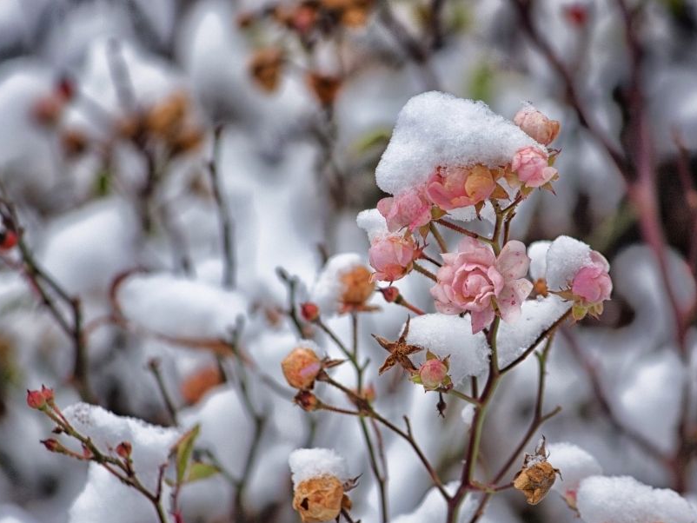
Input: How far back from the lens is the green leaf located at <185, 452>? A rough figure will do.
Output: 0.45 metres.
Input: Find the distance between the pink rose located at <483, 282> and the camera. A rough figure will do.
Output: 0.36 metres.
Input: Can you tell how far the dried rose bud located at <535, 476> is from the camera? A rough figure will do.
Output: 0.38 metres.
